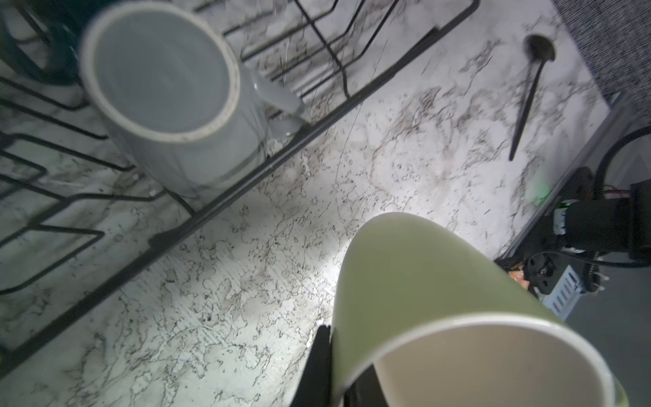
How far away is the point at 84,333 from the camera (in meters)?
0.17

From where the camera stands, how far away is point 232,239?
200mm

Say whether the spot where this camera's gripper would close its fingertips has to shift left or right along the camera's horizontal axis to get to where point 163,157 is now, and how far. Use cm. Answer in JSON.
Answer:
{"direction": "left", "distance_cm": 7.3}

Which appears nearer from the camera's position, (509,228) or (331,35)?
(331,35)

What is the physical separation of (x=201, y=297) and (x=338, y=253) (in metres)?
0.13

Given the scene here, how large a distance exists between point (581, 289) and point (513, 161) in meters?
0.21

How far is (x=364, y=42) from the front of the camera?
25.2 cm

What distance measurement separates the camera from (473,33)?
30.5 cm

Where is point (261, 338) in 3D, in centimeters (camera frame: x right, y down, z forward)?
(-6.3, 10.9, 20.2)

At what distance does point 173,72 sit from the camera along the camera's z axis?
0.09 meters

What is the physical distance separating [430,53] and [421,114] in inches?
3.03

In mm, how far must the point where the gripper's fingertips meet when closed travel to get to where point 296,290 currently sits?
126

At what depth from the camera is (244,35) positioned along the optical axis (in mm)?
210

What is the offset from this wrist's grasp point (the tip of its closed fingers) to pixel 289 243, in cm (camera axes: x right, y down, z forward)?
(-4.1, -1.8, 12.0)

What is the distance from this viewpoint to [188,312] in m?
0.19

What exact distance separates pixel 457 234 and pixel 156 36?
0.30 meters

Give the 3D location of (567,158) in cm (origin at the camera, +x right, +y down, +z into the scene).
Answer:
(36.2, -7.1, 35.0)

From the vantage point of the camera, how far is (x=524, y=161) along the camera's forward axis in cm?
31.9

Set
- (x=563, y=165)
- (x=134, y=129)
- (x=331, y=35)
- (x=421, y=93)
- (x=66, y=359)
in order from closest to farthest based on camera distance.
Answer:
(x=134, y=129) → (x=66, y=359) → (x=331, y=35) → (x=421, y=93) → (x=563, y=165)

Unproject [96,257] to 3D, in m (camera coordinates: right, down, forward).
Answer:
(-0.179, 0.035, 0.171)

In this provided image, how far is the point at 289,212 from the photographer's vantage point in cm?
21.7

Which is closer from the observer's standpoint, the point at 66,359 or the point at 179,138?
the point at 179,138

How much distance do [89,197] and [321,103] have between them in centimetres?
20.6

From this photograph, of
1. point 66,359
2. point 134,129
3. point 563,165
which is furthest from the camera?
point 563,165

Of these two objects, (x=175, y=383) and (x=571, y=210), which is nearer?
(x=175, y=383)

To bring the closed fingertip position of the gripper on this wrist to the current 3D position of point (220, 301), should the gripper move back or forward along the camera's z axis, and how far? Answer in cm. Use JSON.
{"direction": "forward", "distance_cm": 9.9}

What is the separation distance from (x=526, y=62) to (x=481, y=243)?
26.6cm
